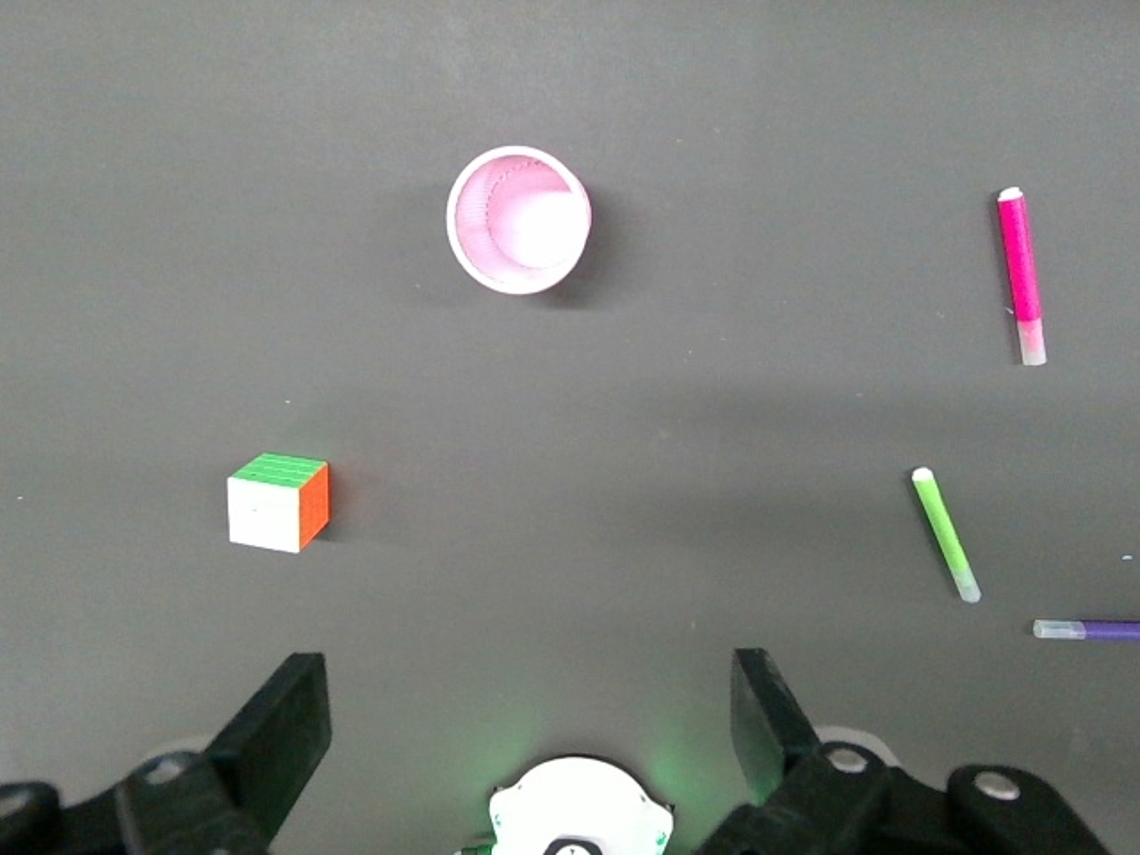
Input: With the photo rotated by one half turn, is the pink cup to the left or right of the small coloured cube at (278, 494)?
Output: Left.
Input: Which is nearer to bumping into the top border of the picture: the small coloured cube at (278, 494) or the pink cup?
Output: The pink cup.
